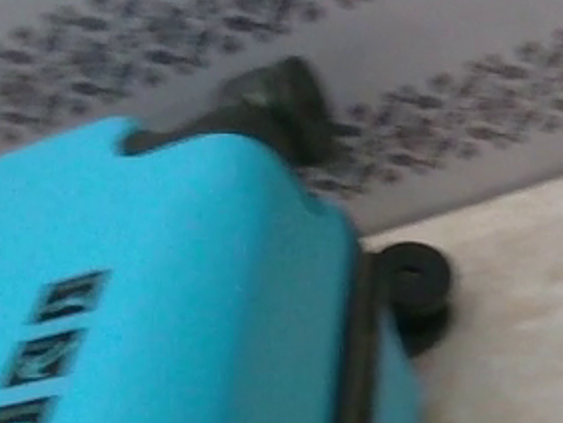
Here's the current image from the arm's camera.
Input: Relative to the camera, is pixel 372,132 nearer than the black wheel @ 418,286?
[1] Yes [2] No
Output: 2
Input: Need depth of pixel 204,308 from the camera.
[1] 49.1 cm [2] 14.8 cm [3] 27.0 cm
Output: 3
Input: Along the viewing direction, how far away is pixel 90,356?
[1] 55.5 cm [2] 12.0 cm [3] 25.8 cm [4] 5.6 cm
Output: 3
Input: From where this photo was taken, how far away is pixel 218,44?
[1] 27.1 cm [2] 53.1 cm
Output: 2
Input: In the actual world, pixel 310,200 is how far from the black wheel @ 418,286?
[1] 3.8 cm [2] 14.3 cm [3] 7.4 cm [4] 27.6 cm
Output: 2
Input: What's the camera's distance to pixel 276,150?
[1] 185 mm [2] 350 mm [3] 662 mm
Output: 2
